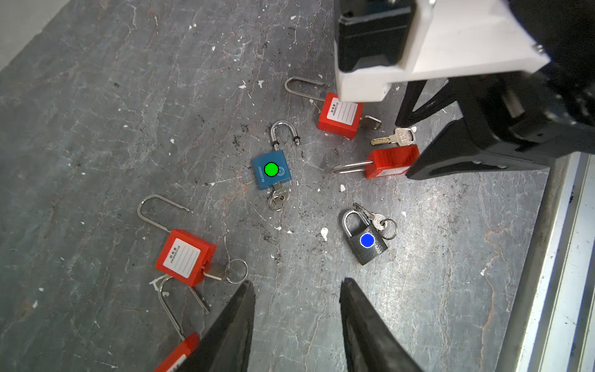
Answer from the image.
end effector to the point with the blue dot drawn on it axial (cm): 10.1
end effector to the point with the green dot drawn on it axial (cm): 15.2
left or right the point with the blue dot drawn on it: right
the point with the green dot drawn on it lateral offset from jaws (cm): 2.5 to the left
